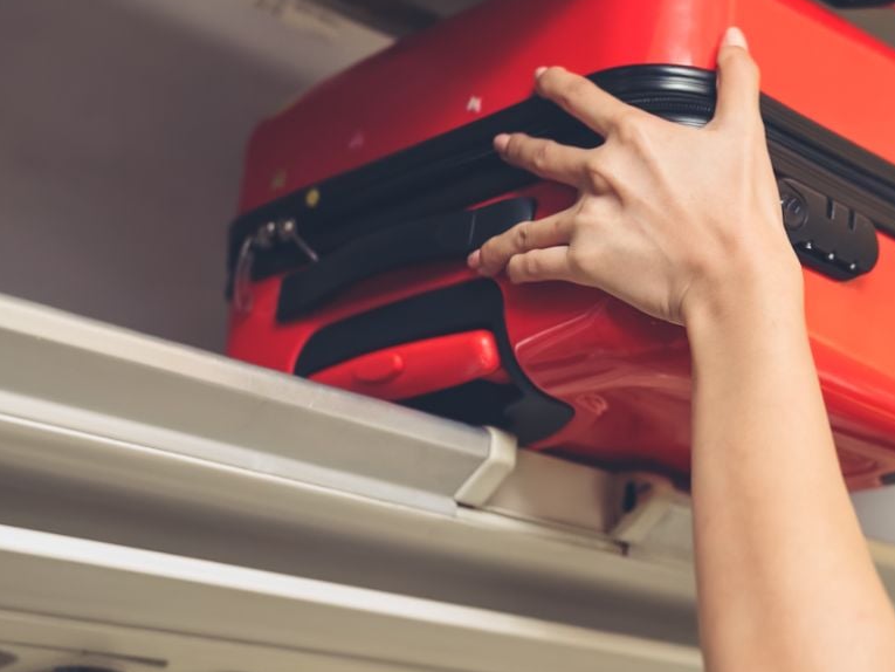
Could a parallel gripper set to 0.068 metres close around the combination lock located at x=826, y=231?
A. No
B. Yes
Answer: B.
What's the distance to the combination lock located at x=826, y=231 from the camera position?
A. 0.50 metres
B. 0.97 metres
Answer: B.
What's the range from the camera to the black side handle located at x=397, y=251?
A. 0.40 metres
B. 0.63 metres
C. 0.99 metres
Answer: C.
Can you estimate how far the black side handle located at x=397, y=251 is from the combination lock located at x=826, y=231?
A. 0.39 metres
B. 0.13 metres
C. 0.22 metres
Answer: C.
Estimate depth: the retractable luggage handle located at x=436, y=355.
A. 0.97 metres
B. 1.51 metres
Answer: A.
